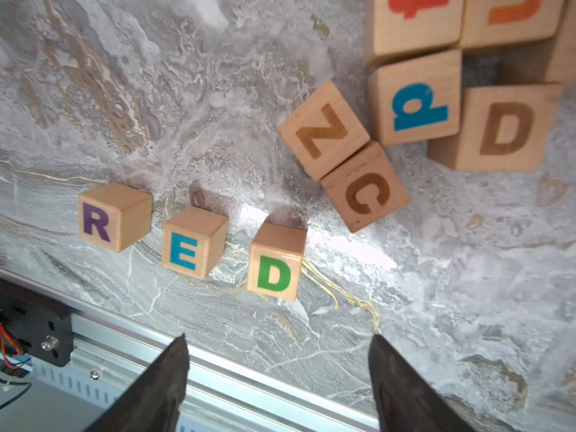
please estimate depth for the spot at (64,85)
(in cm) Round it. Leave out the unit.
15
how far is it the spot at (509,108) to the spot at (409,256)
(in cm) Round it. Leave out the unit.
8
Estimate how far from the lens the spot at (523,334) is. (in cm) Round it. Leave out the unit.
16
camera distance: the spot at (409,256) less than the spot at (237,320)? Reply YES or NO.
YES.
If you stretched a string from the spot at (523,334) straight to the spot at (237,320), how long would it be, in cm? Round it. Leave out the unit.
19
